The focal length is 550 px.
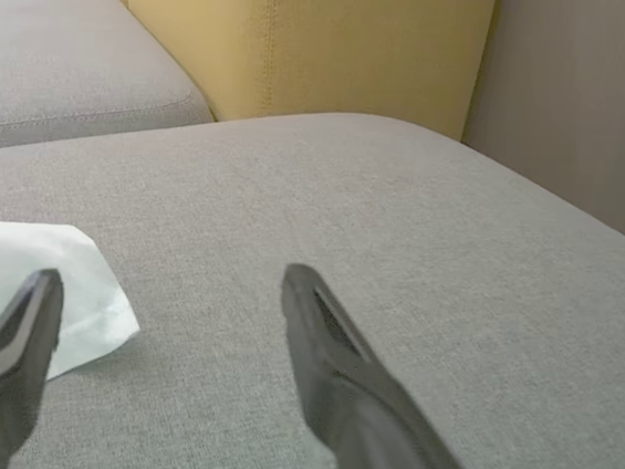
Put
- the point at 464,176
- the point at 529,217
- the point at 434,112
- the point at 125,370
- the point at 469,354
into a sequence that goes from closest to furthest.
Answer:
the point at 125,370 → the point at 469,354 → the point at 529,217 → the point at 464,176 → the point at 434,112

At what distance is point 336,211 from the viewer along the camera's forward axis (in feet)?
1.188

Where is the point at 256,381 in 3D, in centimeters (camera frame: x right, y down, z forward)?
(-2.4, 6.2, 23.3)

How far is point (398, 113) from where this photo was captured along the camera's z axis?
2.394ft

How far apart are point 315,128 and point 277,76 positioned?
177 millimetres

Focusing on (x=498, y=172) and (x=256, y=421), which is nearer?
(x=256, y=421)

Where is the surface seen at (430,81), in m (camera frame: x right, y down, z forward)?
(0.138, -0.187, 0.726)

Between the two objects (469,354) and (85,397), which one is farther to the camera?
(469,354)

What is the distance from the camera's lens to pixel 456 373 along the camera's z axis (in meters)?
0.259

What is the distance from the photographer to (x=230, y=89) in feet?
2.316

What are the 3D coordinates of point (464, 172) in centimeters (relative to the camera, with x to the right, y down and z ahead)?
(10.9, -4.7, 45.0)

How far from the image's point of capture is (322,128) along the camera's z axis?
0.512 meters

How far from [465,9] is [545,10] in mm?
81

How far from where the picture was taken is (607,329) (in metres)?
0.302

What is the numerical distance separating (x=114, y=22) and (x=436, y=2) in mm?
617

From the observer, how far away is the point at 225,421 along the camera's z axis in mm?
214

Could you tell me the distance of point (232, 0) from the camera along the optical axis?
65.7 centimetres

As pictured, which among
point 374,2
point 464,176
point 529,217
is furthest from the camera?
point 374,2

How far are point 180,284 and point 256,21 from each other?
17.65 inches

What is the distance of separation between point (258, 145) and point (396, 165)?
0.353 feet

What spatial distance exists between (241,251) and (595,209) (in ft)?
1.674

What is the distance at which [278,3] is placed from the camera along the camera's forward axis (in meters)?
0.614

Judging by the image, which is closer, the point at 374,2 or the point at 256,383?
the point at 256,383
